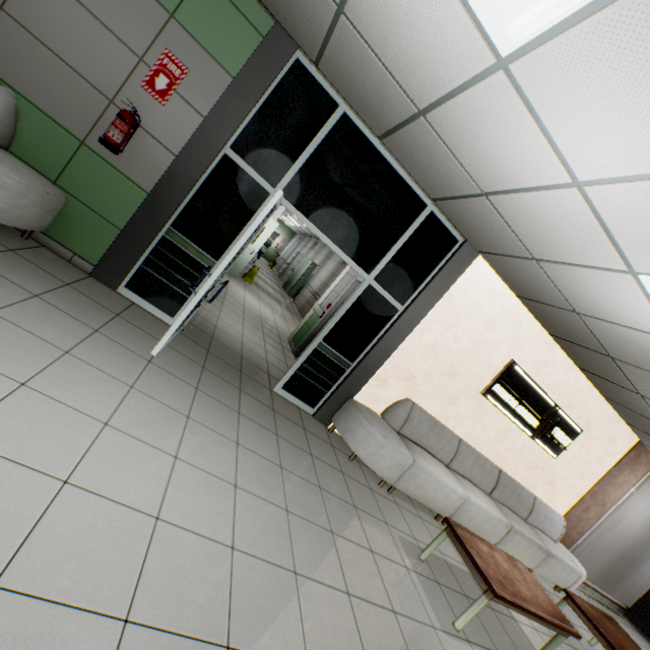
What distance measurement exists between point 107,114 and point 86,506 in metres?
3.55

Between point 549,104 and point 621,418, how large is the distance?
6.95 meters

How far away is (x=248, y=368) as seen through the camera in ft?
15.0

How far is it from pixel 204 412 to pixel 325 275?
1057 centimetres

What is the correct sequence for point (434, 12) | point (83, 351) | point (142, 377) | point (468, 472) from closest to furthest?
1. point (434, 12)
2. point (83, 351)
3. point (142, 377)
4. point (468, 472)

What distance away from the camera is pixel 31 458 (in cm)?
161

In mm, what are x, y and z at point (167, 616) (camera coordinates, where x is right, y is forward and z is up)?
(-709, 1458, -1310)

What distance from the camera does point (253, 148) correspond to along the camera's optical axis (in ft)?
11.9

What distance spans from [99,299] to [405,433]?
14.0 ft

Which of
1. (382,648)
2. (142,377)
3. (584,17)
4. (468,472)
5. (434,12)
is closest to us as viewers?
(584,17)

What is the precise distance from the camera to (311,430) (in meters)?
4.32

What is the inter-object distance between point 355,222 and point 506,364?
3389 mm

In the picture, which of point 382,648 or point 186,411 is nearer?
point 382,648

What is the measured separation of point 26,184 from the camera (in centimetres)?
286

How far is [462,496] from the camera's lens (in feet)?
15.3

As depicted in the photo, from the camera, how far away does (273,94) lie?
3.52 metres

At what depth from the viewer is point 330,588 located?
7.44 feet

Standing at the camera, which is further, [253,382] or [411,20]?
[253,382]

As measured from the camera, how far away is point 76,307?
2.92 meters

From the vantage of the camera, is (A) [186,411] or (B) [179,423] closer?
(B) [179,423]

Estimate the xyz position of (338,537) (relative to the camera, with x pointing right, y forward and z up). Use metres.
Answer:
(0.12, 2.81, -1.84)

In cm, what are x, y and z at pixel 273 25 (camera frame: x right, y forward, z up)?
(-52, 329, 303)

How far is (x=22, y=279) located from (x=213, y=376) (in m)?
1.85
